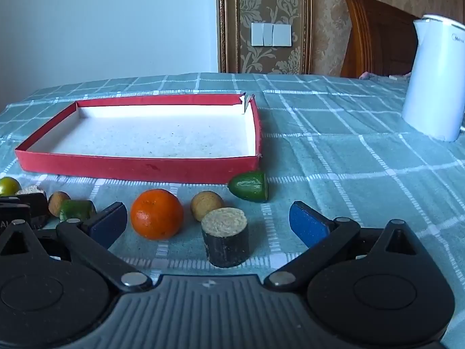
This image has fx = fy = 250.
Prompt: Would the dark cut cylinder located at column 225, row 229 make it through a 2 in-wide passage?
Response: yep

Prompt: Estimate depth: the dark cut cylinder located at column 225, row 229. Measure in inches. Round it.
Response: 7 in

